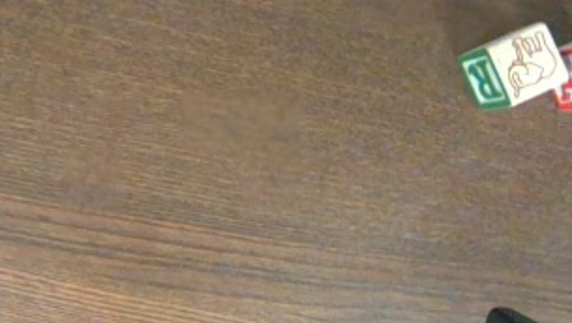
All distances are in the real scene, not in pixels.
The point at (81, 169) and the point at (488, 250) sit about 21 cm from each other.
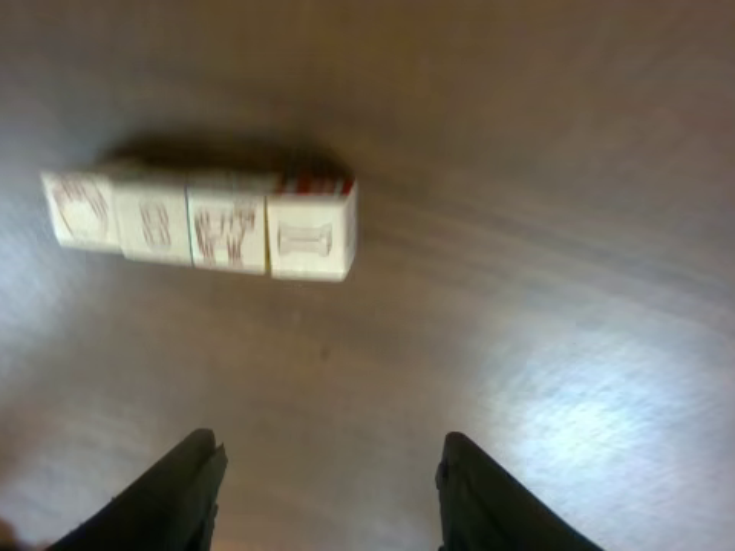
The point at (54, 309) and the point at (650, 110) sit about 28 cm from each other.
